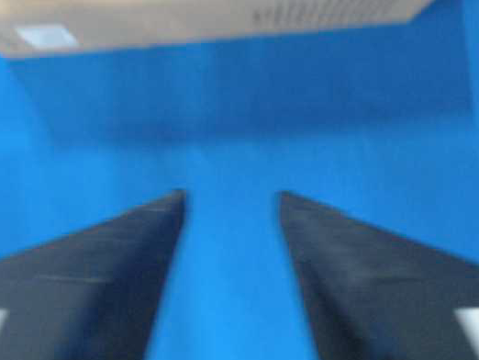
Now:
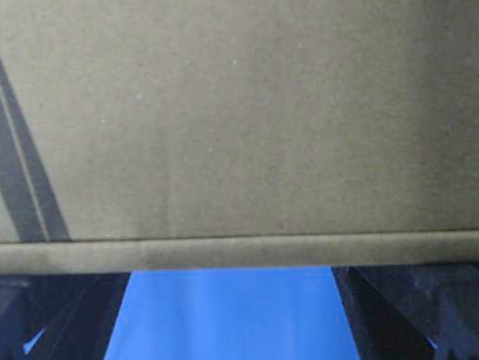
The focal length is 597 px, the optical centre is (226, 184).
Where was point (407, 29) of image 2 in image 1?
out of view
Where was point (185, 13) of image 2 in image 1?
out of view
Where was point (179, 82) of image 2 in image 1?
out of view
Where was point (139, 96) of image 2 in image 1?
out of view
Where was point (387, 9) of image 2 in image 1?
out of view
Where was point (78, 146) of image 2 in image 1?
out of view
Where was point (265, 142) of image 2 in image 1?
out of view
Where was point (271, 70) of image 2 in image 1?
out of view
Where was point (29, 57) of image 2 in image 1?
out of view
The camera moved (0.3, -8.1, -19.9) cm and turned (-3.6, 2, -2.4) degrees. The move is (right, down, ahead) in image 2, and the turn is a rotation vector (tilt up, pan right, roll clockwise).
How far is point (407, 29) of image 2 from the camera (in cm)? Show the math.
Match in image 1: out of view, so can't triangulate
Depth by eye: about 7.7 cm
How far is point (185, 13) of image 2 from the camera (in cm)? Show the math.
Match in image 1: out of view, so can't triangulate
Depth by eye: about 7.6 cm
